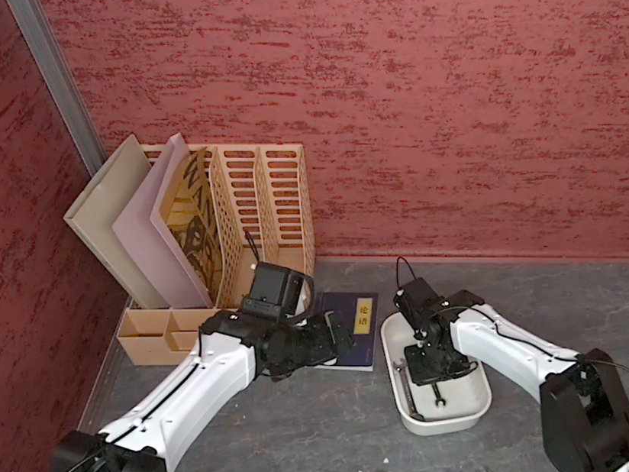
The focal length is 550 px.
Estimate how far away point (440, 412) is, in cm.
99.1
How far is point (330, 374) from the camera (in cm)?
104.1
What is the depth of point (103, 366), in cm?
111.2
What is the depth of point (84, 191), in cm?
91.6
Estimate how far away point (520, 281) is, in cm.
120.6
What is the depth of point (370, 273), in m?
1.21
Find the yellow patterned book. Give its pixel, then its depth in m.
(192, 216), 1.014 m
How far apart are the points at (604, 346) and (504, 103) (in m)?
0.51
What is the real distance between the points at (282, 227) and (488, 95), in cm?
50.2
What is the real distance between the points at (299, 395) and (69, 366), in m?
0.42
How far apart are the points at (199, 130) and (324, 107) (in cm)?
23.8
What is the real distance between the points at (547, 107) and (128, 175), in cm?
75.1
